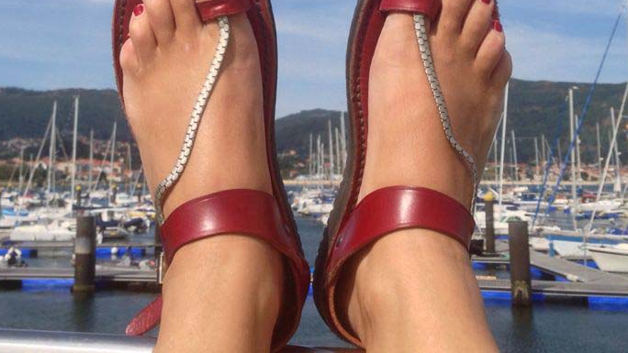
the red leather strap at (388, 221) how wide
2.4 cm
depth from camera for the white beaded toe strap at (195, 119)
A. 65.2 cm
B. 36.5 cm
A
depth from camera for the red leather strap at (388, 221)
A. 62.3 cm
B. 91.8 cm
A
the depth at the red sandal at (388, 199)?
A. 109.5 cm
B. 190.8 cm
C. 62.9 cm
C
